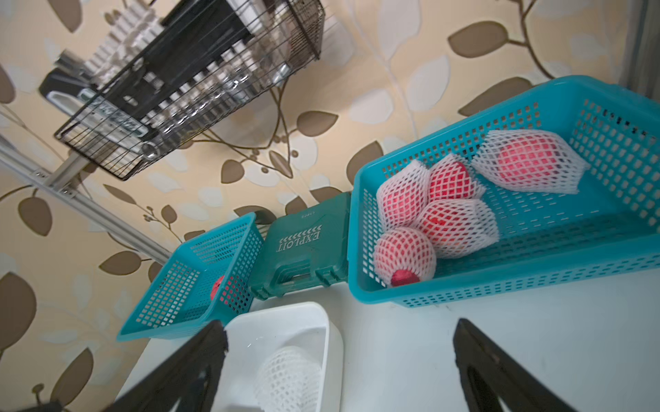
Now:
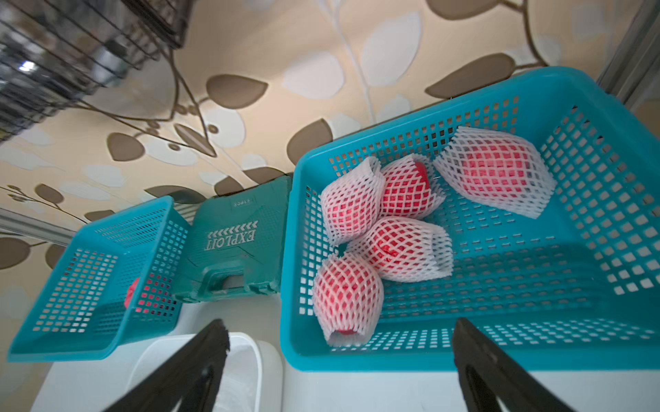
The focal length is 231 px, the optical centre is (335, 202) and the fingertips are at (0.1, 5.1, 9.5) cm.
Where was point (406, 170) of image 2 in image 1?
[447, 164]
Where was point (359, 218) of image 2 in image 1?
[410, 204]
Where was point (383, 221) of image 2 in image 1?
[430, 203]
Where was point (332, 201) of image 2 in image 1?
[387, 191]
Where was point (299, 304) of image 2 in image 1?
[362, 266]
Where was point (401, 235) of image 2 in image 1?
[447, 208]
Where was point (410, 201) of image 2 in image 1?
[453, 188]
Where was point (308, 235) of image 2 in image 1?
[367, 222]
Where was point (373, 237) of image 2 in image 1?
[422, 216]
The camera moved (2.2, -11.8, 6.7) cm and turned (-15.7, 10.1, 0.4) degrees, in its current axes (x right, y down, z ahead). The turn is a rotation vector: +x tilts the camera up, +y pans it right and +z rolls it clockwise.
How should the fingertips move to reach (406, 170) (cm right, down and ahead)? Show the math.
Match in image 1: (447, 164)
Lens distortion: small
Without the rotation = (447, 164) rotated by (15.7, -10.1, -0.4) degrees = (407, 99)
Parallax in y = 99 - 170 = -71 px
Pixels from centre = 99 - 202 = -103 px
Depth = (focal length * move down - pixels from centre * move ahead) / parallax = (231 * (-11.8) - (-103) * 6.7) / (-71) = (-2725.8 - (-690.1)) / (-71) = -2035.7 / (-71) = 28.7 cm
Right of the camera ≈ 8.8 cm
Down from the camera ≈ -3.6 cm
From the fingertips = (right, down, depth) - fingertips = (8.8, -3.6, 28.7) - (0.1, 5.1, 9.5) = (8.7, -8.7, 19.2) cm
Between the fingers? no
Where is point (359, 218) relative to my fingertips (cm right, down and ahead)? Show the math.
Match in image 1: (410, 204)
Lens distortion: small
Without the rotation = (410, 204) rotated by (15.7, -10.1, -0.4) degrees = (368, 140)
Parallax in y = 140 - 218 = -78 px
Pixels from centre = 140 - 202 = -62 px
Depth = (focal length * move down - pixels from centre * move ahead) / parallax = (231 * (-11.8) - (-62) * 6.7) / (-78) = (-2725.8 - (-415.4)) / (-78) = -2310.4 / (-78) = 29.6 cm
Right of the camera = (x - centre x) * depth / focal length = (359 - 335) * 29.6 / 231 = 3.1 cm
Down from the camera = (y - centre y) * depth / focal length = (218 - 202) * 29.6 / 231 = 2.1 cm
From the fingertips = (right, down, depth) - fingertips = (3.1, 2.1, 29.6) - (0.1, 5.1, 9.5) = (3.0, -3.0, 20.1) cm
Between the fingers? no
